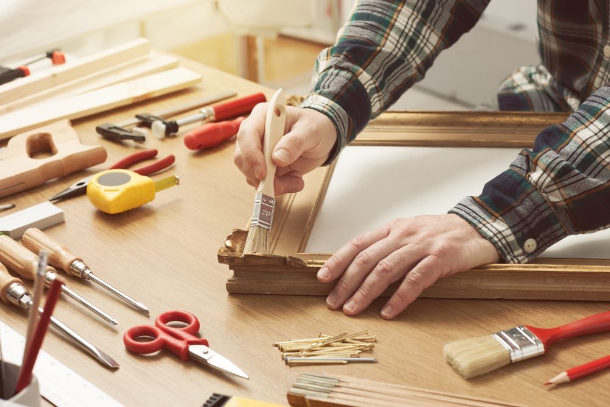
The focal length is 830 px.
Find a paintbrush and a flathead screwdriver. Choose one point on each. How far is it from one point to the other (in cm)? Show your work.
Paintbrush: at (266, 182), depth ≈ 95.4 cm
Flathead screwdriver: at (69, 262), depth ≈ 90.6 cm
Difference in the image plane ≈ 23.0 cm
Depth difference = 95.4 − 90.6 = 4.8 cm
Total distance = √(difference in the image plane² + depth difference²) = √(23.0² + 4.8²) = 23.5 cm
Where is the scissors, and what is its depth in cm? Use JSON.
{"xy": [177, 341], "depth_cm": 82.0}
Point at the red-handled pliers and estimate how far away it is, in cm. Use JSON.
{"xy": [121, 165], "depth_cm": 110.8}
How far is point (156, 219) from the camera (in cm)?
102.5
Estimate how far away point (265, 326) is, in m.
0.858
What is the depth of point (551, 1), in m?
1.215
